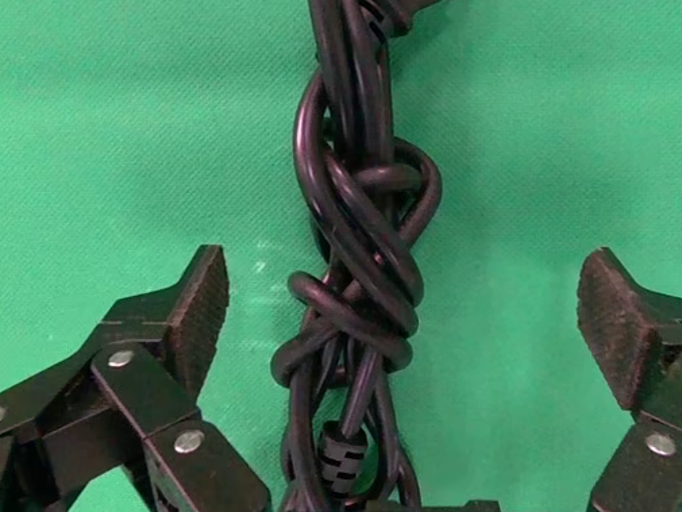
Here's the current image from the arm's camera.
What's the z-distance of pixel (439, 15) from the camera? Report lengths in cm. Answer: 17.1
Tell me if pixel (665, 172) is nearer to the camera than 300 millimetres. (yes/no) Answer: yes
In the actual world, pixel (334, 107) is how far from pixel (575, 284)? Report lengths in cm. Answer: 9.7
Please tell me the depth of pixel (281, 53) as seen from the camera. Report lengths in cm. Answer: 17.7
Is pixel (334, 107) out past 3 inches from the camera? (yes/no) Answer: yes
